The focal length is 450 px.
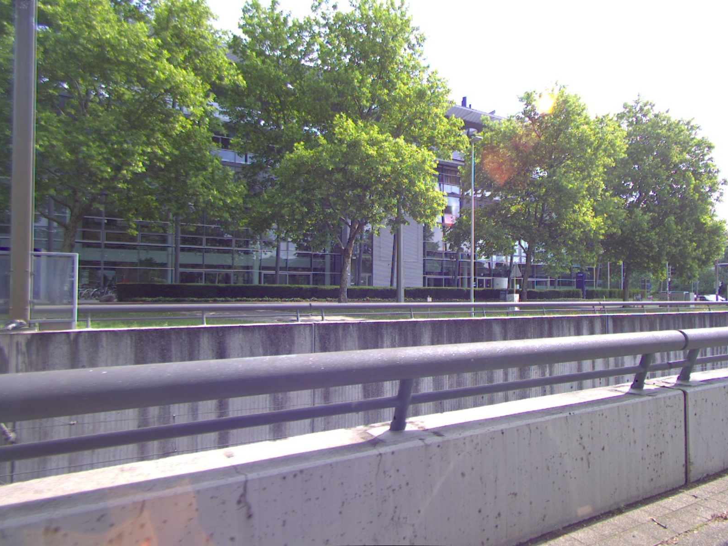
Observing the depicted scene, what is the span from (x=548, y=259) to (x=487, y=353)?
19256 mm

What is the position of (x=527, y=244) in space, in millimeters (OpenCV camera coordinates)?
(12630, -2130, 33945)

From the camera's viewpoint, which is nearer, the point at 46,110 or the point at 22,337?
the point at 46,110

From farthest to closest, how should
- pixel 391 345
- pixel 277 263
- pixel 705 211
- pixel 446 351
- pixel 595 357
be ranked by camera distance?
pixel 277 263
pixel 705 211
pixel 595 357
pixel 446 351
pixel 391 345

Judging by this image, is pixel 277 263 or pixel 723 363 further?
pixel 277 263

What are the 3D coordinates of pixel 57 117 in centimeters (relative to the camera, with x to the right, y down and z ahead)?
(-109, -53, 168)

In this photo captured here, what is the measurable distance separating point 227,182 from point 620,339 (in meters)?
16.5

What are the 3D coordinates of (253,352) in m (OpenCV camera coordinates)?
(-2.27, 1.59, 9.42)

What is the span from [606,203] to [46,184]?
107 feet

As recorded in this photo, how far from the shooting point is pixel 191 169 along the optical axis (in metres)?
19.9

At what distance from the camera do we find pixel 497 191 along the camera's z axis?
98.4ft

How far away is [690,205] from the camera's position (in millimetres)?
34155

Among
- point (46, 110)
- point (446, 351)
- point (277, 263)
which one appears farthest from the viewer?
point (277, 263)

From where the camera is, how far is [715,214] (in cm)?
3574

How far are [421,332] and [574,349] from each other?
591 cm

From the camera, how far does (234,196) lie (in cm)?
1903

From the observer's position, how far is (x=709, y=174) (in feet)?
112

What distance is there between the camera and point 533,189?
28990mm

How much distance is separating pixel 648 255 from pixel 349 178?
27.2 m

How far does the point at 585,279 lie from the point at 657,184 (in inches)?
642

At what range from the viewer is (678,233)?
1284 inches

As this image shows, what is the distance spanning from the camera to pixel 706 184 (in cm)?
3318

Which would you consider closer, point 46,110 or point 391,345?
point 46,110
